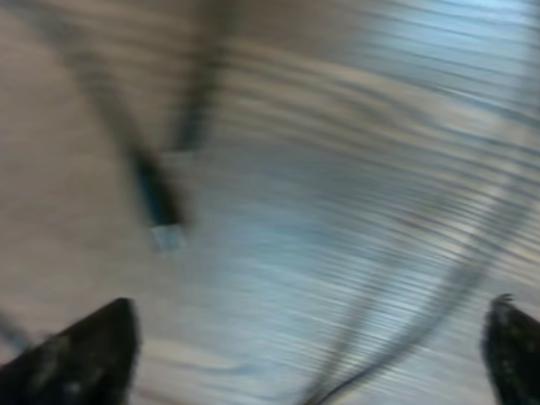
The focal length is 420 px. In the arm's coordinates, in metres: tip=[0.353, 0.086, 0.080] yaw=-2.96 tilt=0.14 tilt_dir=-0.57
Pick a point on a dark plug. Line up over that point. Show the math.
Dark plug: pixel (164, 209)
Going straight down, the gripper lands at: (333, 179)
Gap right in the picture ≈ -0.077 m
Gap up in the picture ≈ -0.018 m
Picture right, in the arm's axes = (cos(yaw), sin(yaw)) = (cos(-2.96), sin(-2.96)) = (-0.984, -0.181)
Picture up, in the arm's axes = (-sin(yaw), cos(yaw)) = (0.181, -0.984)
Move = gap right × picture right + gap up × picture up = -0.077 × (-0.984, -0.181) + (-0.018) × (0.181, -0.984) = (0.073, 0.032) m
Target = tip + move = (0.353, 0.086) + (0.073, 0.032) = (0.426, 0.118) m
Distance to move = √(0.073² + 0.032²) = 0.080 m
Lined up already (within 0.02 m)? 0.080 ≥ 0.02, so no
